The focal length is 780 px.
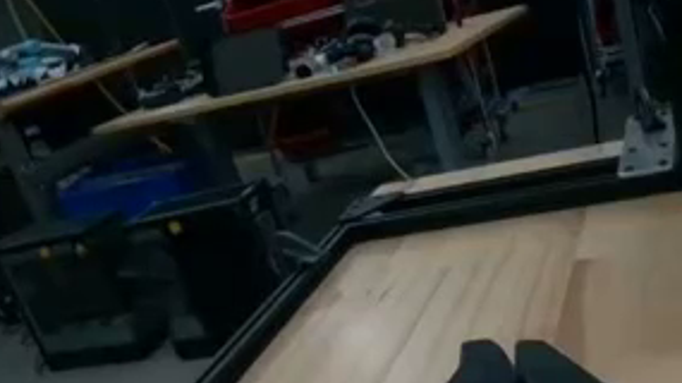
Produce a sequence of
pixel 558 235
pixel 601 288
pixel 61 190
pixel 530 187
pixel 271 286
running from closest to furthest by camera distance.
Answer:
pixel 601 288
pixel 558 235
pixel 530 187
pixel 271 286
pixel 61 190

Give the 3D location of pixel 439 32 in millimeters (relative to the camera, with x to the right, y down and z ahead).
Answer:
(390, -617, 3044)

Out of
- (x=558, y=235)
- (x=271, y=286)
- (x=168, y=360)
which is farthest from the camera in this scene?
(x=168, y=360)

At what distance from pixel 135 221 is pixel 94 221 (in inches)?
10.55

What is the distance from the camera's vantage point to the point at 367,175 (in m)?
3.886

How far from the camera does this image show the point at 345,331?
0.626 m

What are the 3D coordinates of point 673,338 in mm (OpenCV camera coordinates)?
(207, 91, 458)

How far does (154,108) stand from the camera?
3.507 metres

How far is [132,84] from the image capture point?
3826 mm

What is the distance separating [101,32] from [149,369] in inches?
105.60

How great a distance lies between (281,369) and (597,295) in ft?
0.807

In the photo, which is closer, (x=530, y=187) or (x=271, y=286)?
(x=530, y=187)

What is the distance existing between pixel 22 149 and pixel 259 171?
1.104 m

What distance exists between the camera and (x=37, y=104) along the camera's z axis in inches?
143.70

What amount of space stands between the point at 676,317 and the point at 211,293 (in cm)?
226.8

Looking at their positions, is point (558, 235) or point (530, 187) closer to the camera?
point (558, 235)

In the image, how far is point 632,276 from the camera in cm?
55.2

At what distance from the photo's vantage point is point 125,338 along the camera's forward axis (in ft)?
9.595

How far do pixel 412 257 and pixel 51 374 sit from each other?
268.3 cm

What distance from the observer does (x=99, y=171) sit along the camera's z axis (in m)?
3.668

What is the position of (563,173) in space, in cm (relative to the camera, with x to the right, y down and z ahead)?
(22.5, -1.8, 76.6)

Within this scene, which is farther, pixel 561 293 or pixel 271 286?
pixel 271 286

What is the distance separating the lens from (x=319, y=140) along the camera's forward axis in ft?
11.988
